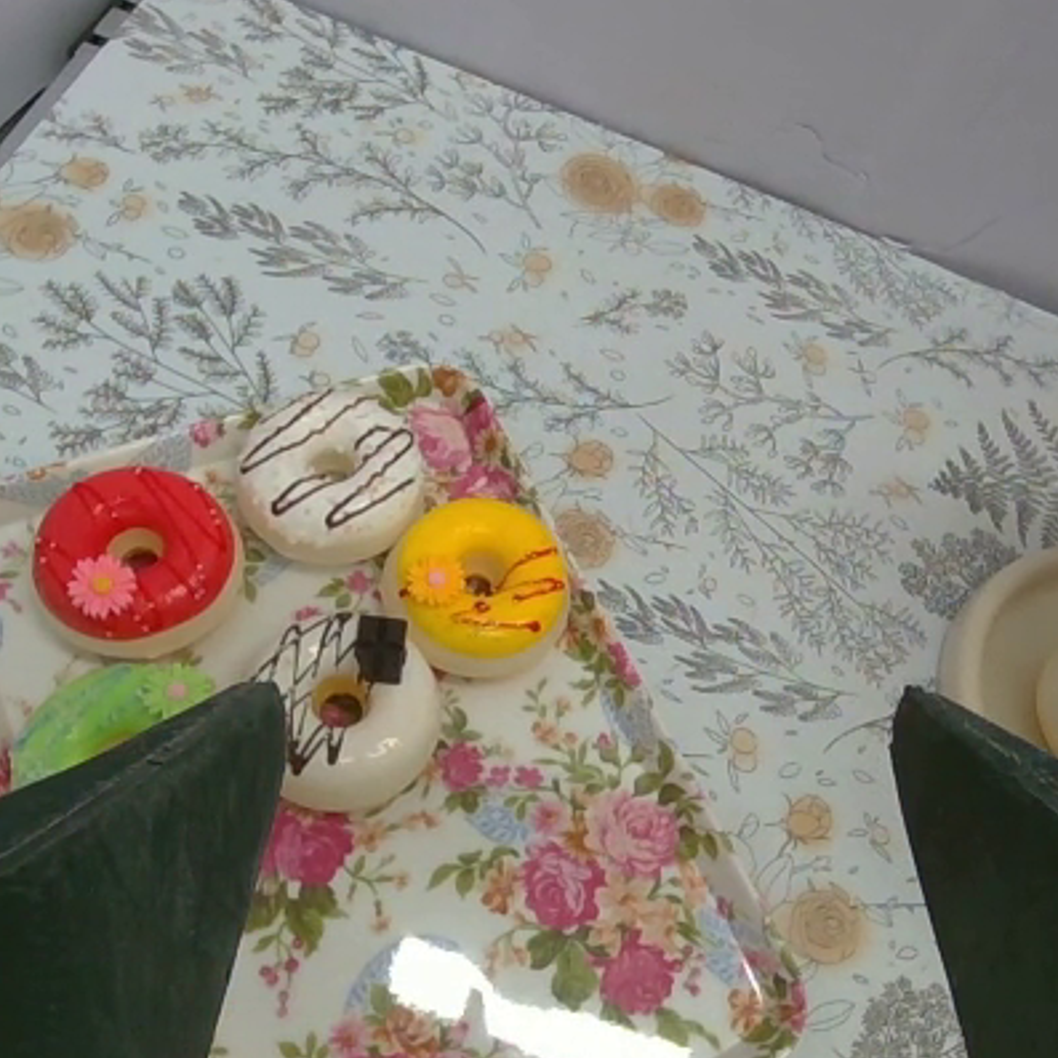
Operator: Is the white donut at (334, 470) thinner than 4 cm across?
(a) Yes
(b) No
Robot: b
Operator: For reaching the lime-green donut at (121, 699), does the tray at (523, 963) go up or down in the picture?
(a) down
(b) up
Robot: b
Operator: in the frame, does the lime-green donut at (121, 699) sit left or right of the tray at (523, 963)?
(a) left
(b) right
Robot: a
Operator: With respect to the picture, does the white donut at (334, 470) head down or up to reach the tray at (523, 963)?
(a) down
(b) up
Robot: a
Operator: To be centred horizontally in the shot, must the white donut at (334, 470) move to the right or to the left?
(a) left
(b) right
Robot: b
